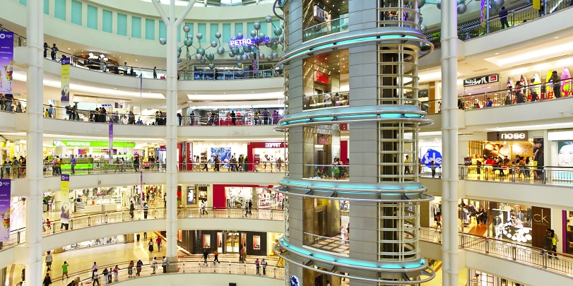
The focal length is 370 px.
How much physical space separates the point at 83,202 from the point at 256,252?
15892 mm

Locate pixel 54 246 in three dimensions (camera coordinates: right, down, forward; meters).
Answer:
(-14.01, 6.23, 21.59)

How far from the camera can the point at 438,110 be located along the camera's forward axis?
2226 centimetres

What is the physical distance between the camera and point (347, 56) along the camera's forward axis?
655 inches

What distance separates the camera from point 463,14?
2274 centimetres

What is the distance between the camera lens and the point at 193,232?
101ft

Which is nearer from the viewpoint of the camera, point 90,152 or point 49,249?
point 49,249

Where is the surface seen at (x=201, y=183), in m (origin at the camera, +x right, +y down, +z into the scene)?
(-6.54, 3.09, 28.00)

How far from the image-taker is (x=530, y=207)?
21239 millimetres

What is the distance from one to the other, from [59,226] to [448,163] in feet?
79.6

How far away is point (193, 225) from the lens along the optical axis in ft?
89.6

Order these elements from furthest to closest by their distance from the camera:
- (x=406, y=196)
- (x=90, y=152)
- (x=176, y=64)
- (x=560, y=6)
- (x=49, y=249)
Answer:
1. (x=90, y=152)
2. (x=176, y=64)
3. (x=49, y=249)
4. (x=560, y=6)
5. (x=406, y=196)

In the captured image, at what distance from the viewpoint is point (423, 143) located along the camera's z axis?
27.3 metres

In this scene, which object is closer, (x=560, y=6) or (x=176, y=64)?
(x=560, y=6)

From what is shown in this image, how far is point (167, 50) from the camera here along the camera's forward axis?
2640 centimetres

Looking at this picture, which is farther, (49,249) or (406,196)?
(49,249)

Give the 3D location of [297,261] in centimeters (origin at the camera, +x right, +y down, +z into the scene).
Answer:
(41, 491, 1537)

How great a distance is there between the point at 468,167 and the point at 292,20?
12012 mm

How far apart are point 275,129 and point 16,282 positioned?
20151mm

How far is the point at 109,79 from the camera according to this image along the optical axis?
25.5 m

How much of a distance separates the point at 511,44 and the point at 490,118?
11.0ft

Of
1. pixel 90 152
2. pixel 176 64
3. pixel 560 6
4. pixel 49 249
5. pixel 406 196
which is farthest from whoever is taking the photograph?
pixel 90 152

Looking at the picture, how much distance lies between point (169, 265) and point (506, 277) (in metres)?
19.8
